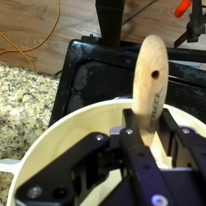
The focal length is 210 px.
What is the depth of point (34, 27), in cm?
123.7
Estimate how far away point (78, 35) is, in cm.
124.0
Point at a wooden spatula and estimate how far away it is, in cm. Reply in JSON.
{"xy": [148, 61], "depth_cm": 13.8}
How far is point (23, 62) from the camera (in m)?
1.243
